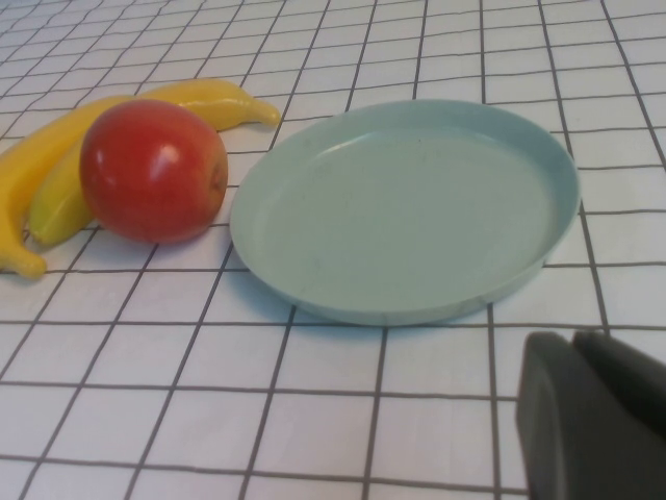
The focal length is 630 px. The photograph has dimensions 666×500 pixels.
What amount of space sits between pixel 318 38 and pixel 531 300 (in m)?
0.381

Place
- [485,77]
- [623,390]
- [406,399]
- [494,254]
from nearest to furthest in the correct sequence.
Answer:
[623,390]
[406,399]
[494,254]
[485,77]

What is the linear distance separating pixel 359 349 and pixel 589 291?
0.367 feet

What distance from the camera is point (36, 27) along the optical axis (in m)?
0.764

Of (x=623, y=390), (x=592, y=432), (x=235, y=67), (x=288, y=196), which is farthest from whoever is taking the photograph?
(x=235, y=67)

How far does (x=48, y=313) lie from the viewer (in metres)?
0.362

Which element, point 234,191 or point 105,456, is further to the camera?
point 234,191

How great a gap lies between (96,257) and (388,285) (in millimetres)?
190

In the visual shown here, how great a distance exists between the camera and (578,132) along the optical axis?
398 millimetres

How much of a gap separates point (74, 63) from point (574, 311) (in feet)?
1.866

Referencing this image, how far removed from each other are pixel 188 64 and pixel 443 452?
0.471 meters

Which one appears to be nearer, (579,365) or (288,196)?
(579,365)

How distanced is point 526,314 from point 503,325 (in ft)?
0.045

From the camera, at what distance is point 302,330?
12.42 inches

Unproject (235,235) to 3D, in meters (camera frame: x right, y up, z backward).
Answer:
(-0.054, 0.016, -0.355)

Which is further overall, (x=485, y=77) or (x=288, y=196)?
(x=485, y=77)

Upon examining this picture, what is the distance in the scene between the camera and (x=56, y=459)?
0.284 meters

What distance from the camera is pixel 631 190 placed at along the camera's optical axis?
1.142 feet

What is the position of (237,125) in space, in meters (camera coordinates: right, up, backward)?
(-0.071, 0.106, -0.483)

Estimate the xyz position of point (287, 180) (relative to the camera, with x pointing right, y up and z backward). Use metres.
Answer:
(-0.027, 0.053, -0.400)

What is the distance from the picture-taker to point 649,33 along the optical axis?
0.475 meters

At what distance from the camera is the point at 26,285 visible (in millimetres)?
385

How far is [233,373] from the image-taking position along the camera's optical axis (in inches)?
11.95
